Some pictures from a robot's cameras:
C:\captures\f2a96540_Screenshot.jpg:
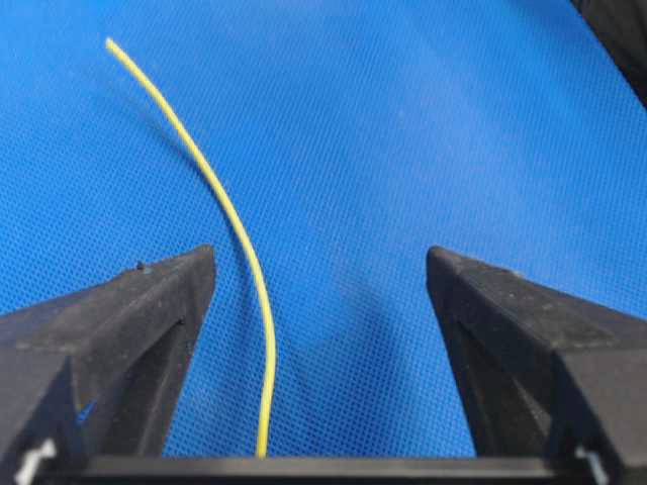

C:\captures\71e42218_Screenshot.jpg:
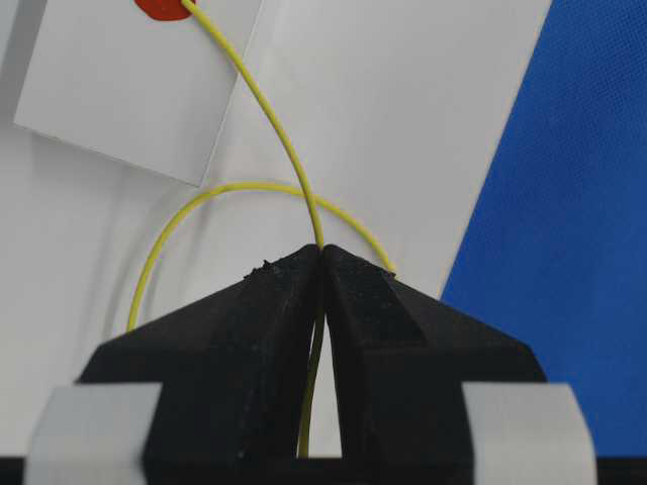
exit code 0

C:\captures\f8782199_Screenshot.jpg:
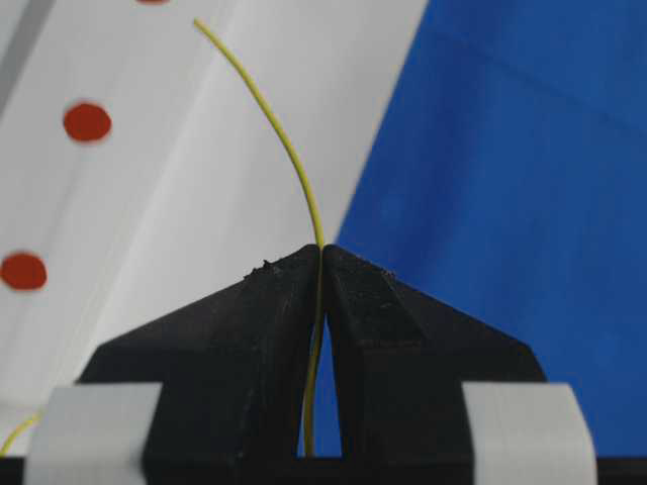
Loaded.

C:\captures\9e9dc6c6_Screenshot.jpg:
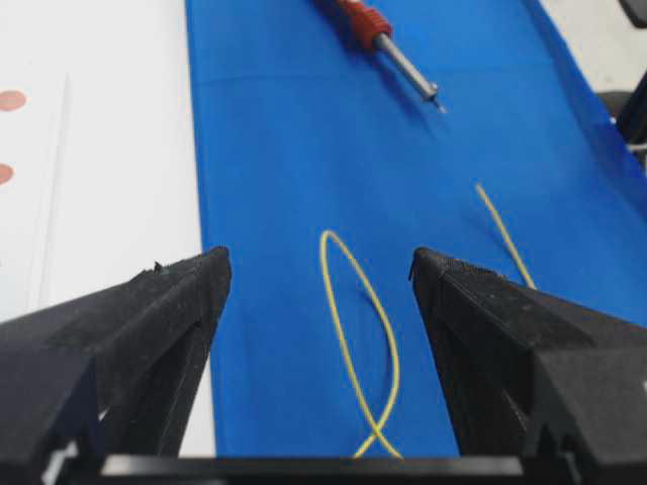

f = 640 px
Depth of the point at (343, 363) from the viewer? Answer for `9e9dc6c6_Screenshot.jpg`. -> About 35 centimeters.
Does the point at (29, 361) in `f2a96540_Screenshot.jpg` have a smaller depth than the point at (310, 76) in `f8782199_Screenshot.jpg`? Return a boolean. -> True
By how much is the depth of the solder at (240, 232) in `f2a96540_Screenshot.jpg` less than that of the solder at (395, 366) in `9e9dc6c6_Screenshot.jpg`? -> 17 centimeters.
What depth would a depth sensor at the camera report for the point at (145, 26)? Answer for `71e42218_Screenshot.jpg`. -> About 17 centimeters.
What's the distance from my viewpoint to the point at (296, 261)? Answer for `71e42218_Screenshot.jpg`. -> About 14 centimeters.
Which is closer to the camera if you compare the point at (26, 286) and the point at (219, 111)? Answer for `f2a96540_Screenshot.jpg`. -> The point at (26, 286).
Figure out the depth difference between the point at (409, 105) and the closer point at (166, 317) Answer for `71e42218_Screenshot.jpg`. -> About 11 centimeters.
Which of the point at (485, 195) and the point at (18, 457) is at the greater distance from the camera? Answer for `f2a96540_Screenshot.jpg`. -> The point at (485, 195).
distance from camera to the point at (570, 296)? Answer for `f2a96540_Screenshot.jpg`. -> About 12 centimeters.
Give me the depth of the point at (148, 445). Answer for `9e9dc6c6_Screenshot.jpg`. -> About 12 centimeters.
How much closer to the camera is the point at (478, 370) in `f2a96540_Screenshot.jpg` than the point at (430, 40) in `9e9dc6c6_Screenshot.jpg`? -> 40 centimeters.
